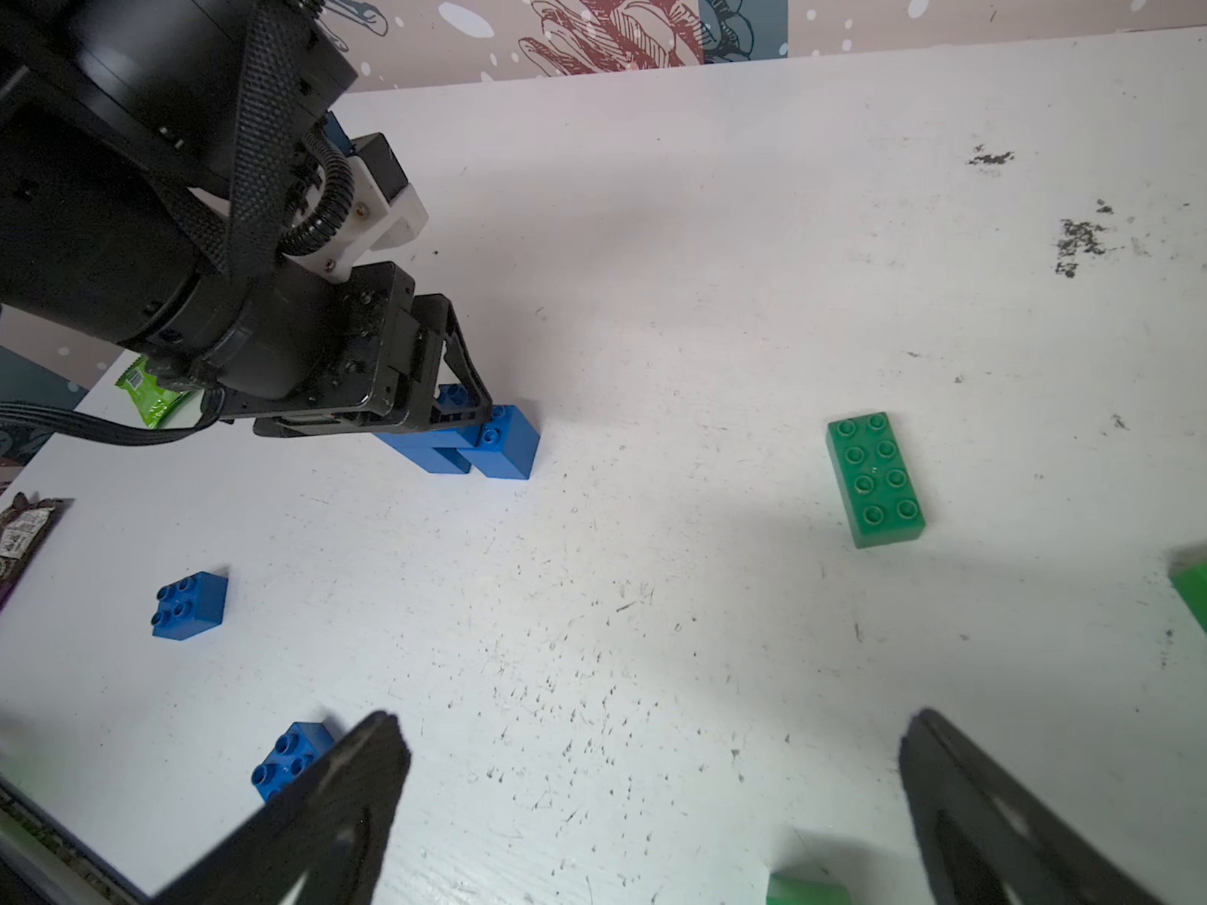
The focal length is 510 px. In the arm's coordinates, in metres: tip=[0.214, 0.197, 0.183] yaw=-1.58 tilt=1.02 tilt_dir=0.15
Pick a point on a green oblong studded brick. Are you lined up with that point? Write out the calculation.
Green oblong studded brick: at (879, 501)
Going straight down, the gripper lands at: (749, 758)
Offset right in the image ≈ 0.078 m
Offset up in the image ≈ 0.107 m
Image right, in the arm's axes = (cos(yaw), sin(yaw)) = (cos(-1.58), sin(-1.58)) = (-0.009, -1.000)
Image up, in the arm's axes = (-sin(yaw), cos(yaw)) = (1.000, -0.009)
Move = offset right × image right + offset up × image up = 0.078 × (-0.009, -1.000) + 0.107 × (1.000, -0.009) = (0.106, -0.079) m
New position = tip + move = (0.214, 0.197) + (0.106, -0.079) = (0.320, 0.118) m
Distance to move = √(0.106² + (-0.079)²) = 0.132 m
Lined up (within 0.02 m)? 0.132 ≥ 0.02, so no
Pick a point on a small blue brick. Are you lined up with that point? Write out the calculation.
Small blue brick: at (191, 601)
Going straight down, the gripper lands at: (749, 758)
Offset right in the image ≈ -0.355 m
Offset up in the image ≈ 0.082 m
Image right, in the arm's axes = (cos(yaw), sin(yaw)) = (cos(-1.58), sin(-1.58)) = (-0.009, -1.000)
Image up, in the arm's axes = (-sin(yaw), cos(yaw)) = (1.000, -0.009)
Move = offset right × image right + offset up × image up = -0.355 × (-0.009, -1.000) + 0.082 × (1.000, -0.009) = (0.085, 0.354) m
New position = tip + move = (0.214, 0.197) + (0.085, 0.354) = (0.299, 0.551) m
Distance to move = √(0.085² + 0.354²) = 0.364 m
Lined up (within 0.02 m)? 0.364 ≥ 0.02, so no
